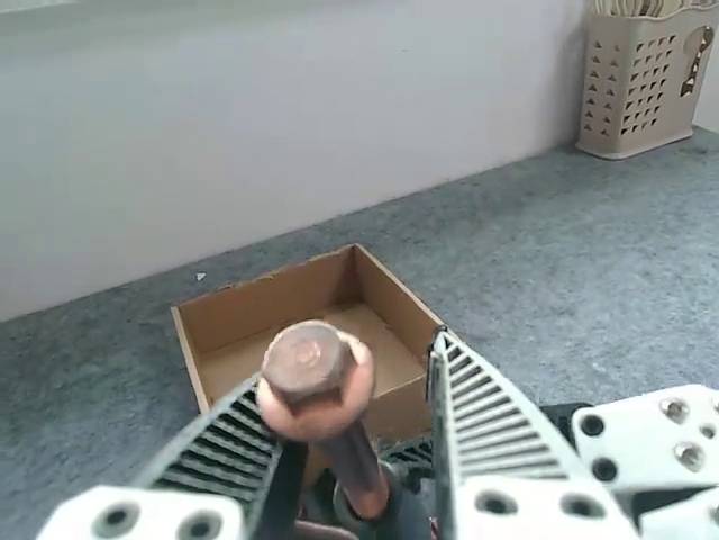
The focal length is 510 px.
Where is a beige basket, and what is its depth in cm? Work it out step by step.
Position in the image: (646, 72)
Edges: (584, 71), (702, 83)
Size in pixels = √((702 − 584)² + (83 − 71)²) = 119 px
Real size ≈ 12.7 cm
Depth = focal length × real size ÷ size in pixels = 510 × 12.7 ÷ 119 = 54.4 cm
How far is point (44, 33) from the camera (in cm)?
36.6
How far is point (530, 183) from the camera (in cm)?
58.0
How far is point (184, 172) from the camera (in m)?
0.460
